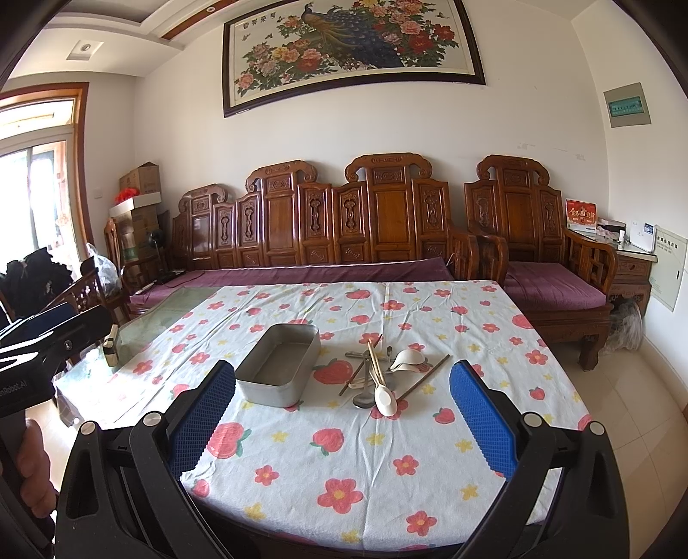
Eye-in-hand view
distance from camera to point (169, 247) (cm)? 187.3 cm.
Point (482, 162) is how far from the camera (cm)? 129.2 cm.
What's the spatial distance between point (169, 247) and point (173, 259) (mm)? 115 mm.
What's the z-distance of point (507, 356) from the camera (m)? 0.475 m.
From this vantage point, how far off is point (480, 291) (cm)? 78.4 cm.
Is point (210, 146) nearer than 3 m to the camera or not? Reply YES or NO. YES.
